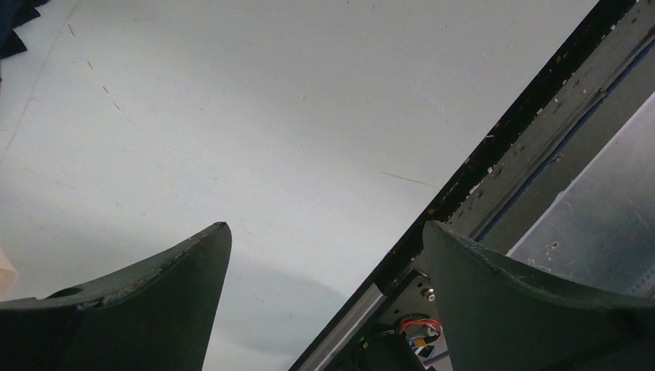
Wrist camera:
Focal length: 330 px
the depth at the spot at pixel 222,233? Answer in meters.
Roughly 0.137 meters.
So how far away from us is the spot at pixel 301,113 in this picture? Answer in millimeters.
About 257 millimeters.
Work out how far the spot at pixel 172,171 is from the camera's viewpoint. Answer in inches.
Maybe 9.5 inches.
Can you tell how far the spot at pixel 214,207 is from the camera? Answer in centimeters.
Around 26.3 centimeters.
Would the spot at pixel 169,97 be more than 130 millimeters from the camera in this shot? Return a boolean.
True
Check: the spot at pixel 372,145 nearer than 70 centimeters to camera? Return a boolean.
True
